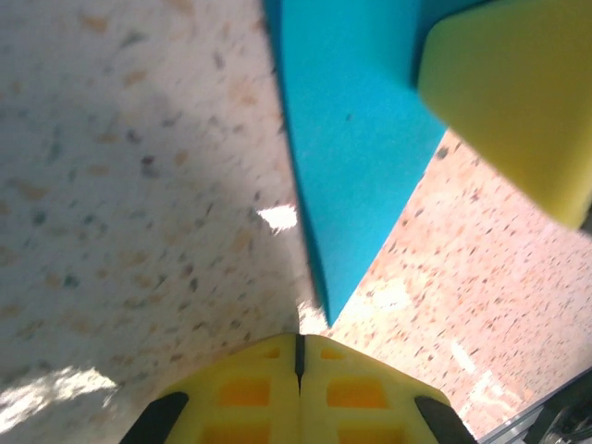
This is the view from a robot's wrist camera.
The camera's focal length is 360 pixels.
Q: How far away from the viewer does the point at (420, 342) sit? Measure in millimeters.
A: 130
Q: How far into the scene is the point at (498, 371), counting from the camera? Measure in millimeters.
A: 189
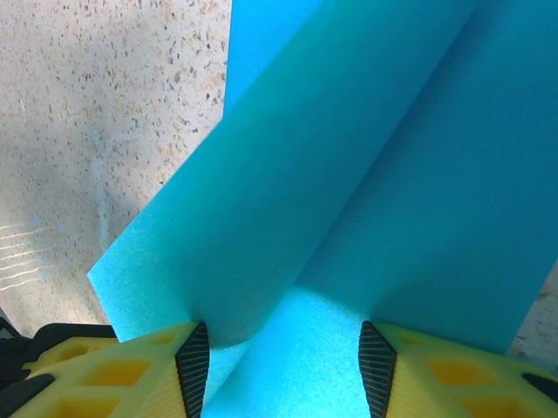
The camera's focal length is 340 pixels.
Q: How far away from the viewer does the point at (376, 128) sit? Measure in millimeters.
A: 73
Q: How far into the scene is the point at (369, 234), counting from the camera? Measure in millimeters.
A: 85
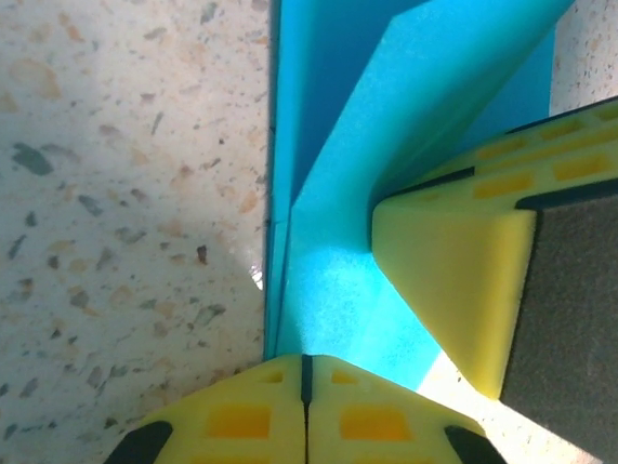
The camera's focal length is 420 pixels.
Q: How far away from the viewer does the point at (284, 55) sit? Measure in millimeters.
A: 72
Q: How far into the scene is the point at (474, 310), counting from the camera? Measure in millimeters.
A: 70
